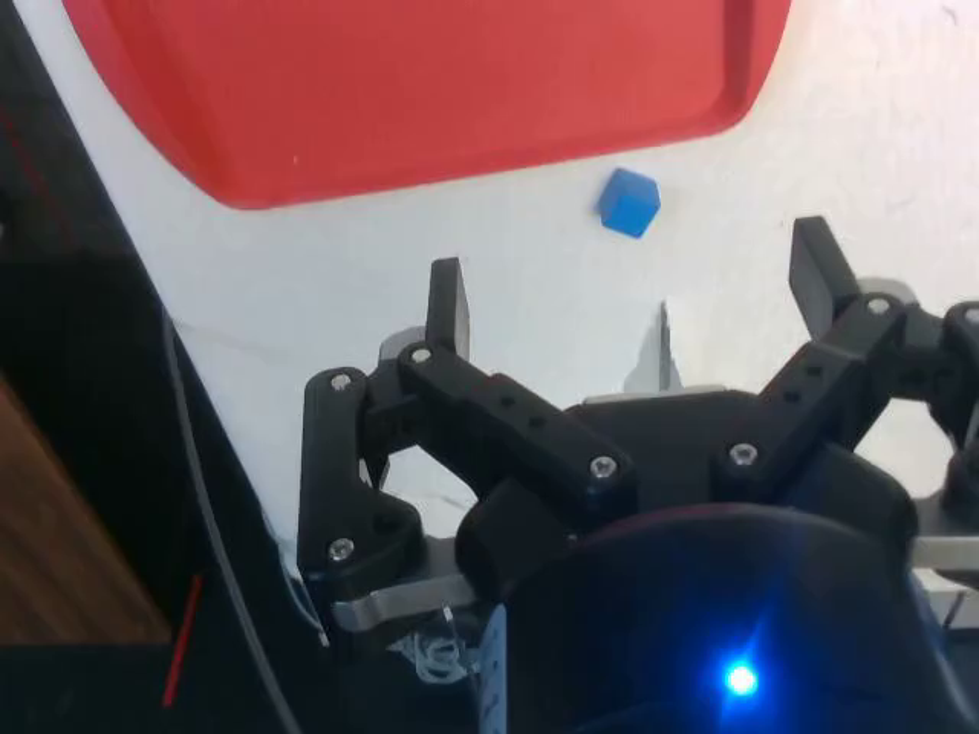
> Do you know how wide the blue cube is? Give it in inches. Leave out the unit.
1.5
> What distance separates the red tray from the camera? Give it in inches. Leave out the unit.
22.7
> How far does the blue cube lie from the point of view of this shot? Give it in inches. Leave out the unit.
23.2
